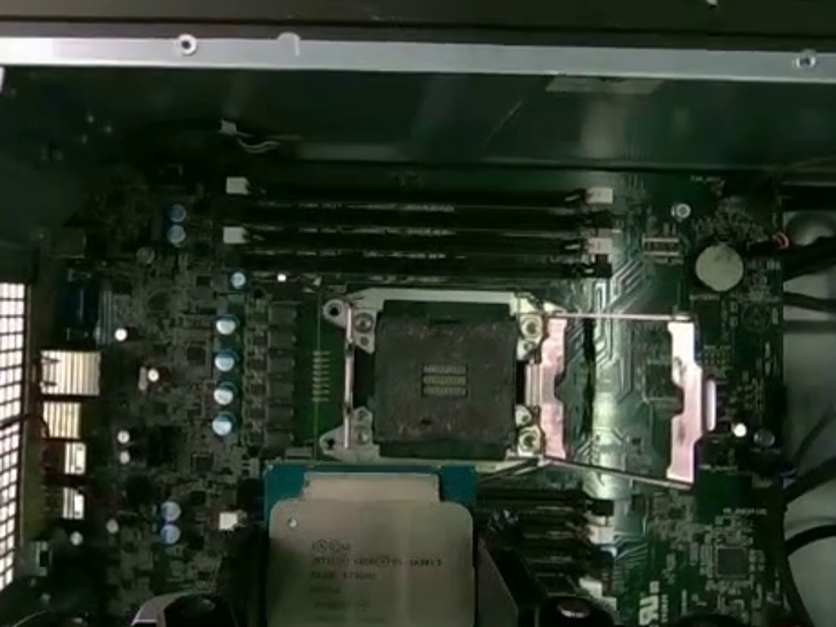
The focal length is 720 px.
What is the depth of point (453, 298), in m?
0.305
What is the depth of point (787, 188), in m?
0.319
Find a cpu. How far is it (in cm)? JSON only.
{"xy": [366, 591], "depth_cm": 14.9}
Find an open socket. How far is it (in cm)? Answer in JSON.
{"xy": [438, 380], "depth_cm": 30.2}
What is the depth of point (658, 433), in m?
0.302
